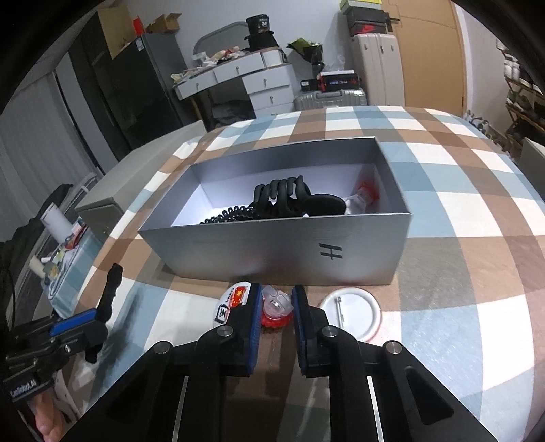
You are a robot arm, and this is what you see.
When point <395, 160> and point <390, 257> are compared by distance to the camera, the closer is point <390, 257>.
When point <249, 282> and point <396, 143> are compared by distance to the camera, the closer is point <249, 282>.
When point <303, 162> and point <339, 257> are compared by distance to the camera, the closer is point <339, 257>.
The distance from the camera to point <254, 213> is 16.2 centimeters.
